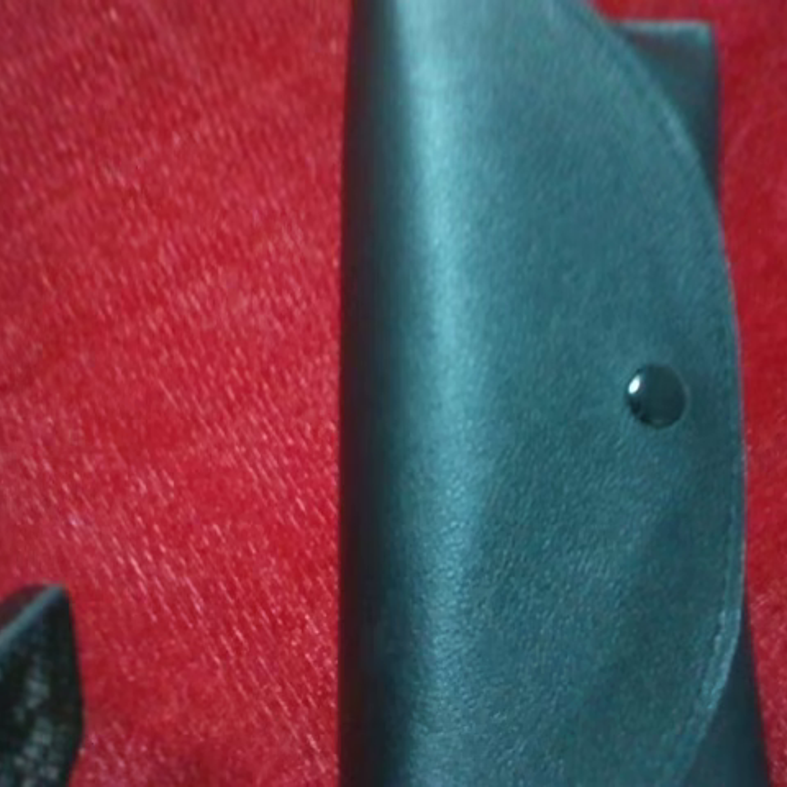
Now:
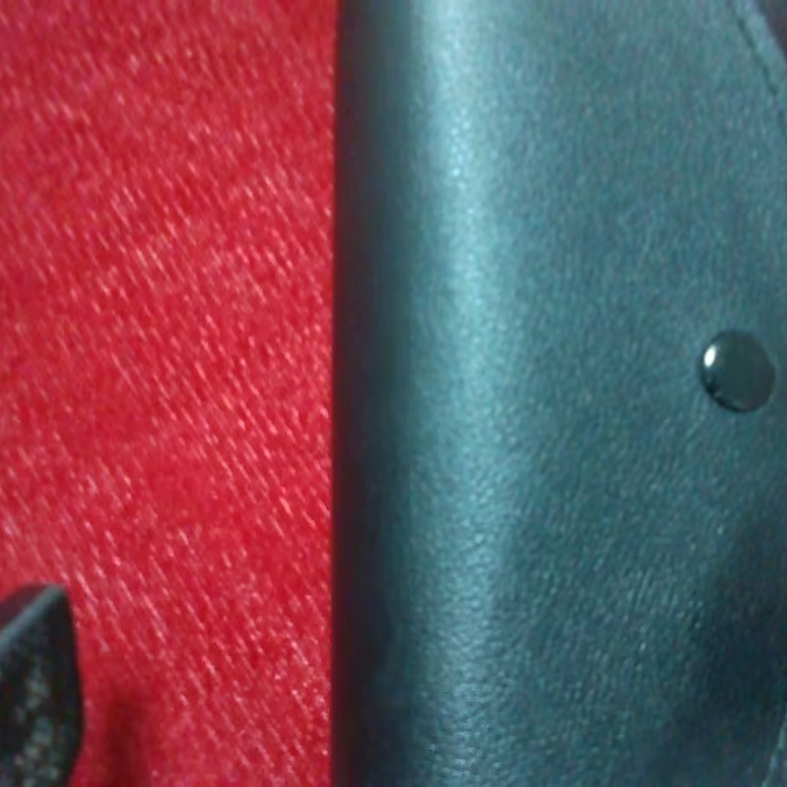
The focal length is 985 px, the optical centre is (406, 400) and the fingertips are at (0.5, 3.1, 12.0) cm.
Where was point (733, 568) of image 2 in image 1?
[655, 548]
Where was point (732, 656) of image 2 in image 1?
[655, 618]
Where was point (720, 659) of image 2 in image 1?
[645, 620]
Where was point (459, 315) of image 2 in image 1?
[439, 353]
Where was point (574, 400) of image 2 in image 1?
[528, 418]
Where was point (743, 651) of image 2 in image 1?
[665, 614]
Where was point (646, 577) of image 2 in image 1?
[584, 555]
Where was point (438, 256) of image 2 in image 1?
[423, 307]
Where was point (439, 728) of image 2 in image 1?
[422, 668]
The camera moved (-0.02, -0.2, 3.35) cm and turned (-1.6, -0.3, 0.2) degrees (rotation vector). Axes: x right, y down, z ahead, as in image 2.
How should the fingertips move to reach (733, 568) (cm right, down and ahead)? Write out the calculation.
Match in image 1: (655, 548)
Lens distortion: small
Without the rotation = (655, 548) rotated by (1.6, 0.3, -0.2) degrees = (660, 519)
Parallax in x = 660 - 733 = -73 px
Pixels from centre = 660 - 406 = 254 px
Depth = (focal length * move right - pixels from centre * move ahead) / parallax = (985 * (-0.02) - 254 * 3.35) / (-73) = (-19.7 - 850.9) / (-73) = -870.6 / (-73) = 11.9 cm
Right of the camera = (x - centre x) * depth / focal length = (733 - 406) * 11.9 / 985 = 4.0 cm
Down from the camera = (y - centre y) * depth / focal length = (568 - 400) * 11.9 / 985 = 2.0 cm
Offset = (right, down, depth) - fingertips = (4.0, 2.0, 11.9) - (0.5, 3.1, 12.0) = (3.5, -1.1, -0.1) cm
Between the fingers? maybe
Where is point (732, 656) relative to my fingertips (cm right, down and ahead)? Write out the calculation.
Match in image 1: (655, 618)
Lens distortion: small
Without the rotation = (655, 618) rotated by (1.6, 0.3, -0.2) degrees = (660, 589)
Parallax in x = 660 - 732 = -72 px
Pixels from centre = 660 - 406 = 254 px
Depth = (focal length * move right - pixels from centre * move ahead) / parallax = (985 * (-0.02) - 254 * 3.35) / (-72) = (-19.7 - 850.9) / (-72) = -870.6 / (-72) = 12.1 cm
Right of the camera = (x - centre x) * depth / focal length = (732 - 406) * 12.1 / 985 = 4.0 cm
Down from the camera = (y - centre y) * depth / focal length = (656 - 400) * 12.1 / 985 = 3.1 cm
Offset = (right, down, depth) - fingertips = (4.0, 3.1, 12.1) - (0.5, 3.1, 12.0) = (3.5, 0.0, 0.1) cm
Between the fingers? maybe
